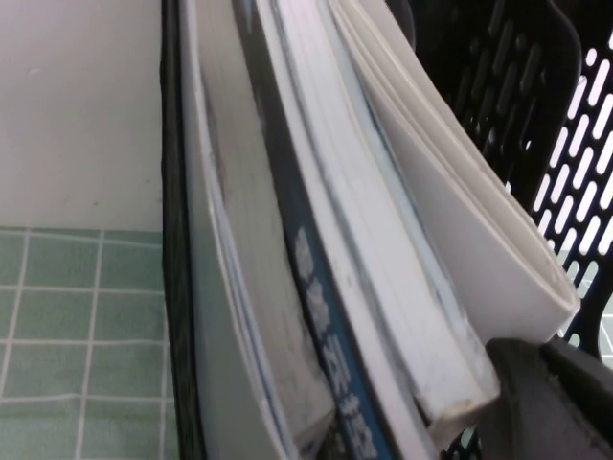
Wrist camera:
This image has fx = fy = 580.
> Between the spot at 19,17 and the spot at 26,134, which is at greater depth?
The spot at 26,134
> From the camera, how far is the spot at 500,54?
~30.2 centimetres
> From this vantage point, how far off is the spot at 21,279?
~43.2 centimetres
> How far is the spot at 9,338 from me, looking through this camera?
~40.2 centimetres
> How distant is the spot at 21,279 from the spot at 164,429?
~15.6 centimetres
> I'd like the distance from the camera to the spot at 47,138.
~39.8 centimetres
